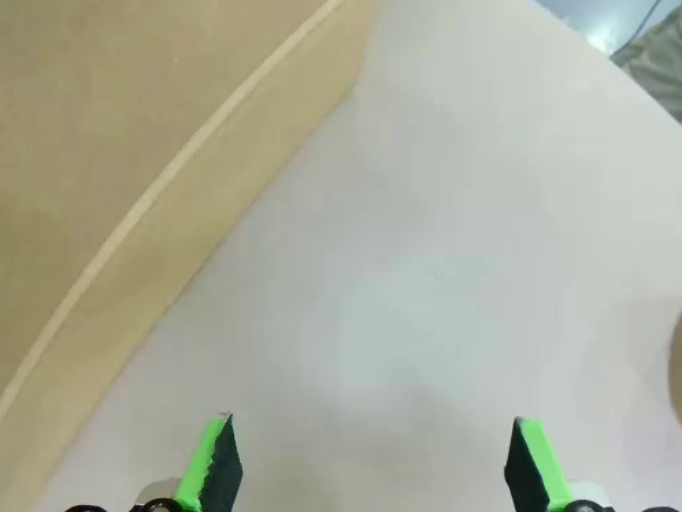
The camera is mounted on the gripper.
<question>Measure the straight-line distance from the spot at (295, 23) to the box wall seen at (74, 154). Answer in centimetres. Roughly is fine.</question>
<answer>roughly 9 cm</answer>
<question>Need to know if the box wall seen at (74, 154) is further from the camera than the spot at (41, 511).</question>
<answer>no</answer>
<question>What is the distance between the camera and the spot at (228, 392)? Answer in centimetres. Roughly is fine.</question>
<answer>Somewhere near 24 cm.</answer>
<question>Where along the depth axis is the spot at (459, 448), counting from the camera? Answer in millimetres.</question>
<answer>The spot at (459, 448) sits about 242 mm away.</answer>
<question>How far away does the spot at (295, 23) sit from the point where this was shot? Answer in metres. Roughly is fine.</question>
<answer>I'd say 0.16 m.</answer>
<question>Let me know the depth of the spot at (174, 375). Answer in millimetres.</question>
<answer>Roughly 237 mm.</answer>
